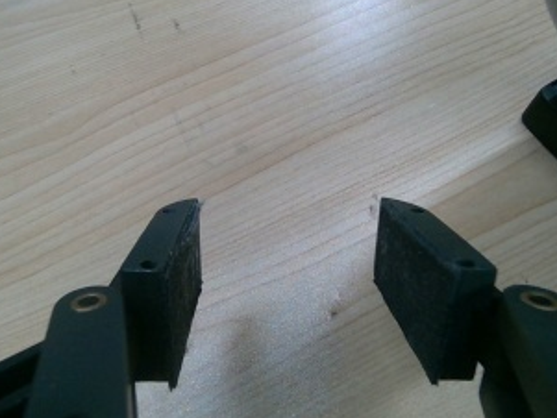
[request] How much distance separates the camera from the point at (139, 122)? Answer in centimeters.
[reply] approx. 19.0 centimeters
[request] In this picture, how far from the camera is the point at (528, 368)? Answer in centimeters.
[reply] approx. 5.9 centimeters
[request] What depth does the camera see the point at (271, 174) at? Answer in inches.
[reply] approx. 6.7 inches
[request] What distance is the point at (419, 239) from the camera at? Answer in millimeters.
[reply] approx. 86 millimeters
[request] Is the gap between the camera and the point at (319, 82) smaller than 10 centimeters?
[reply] no
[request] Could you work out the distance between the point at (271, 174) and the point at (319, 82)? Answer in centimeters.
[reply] approx. 5.7 centimeters
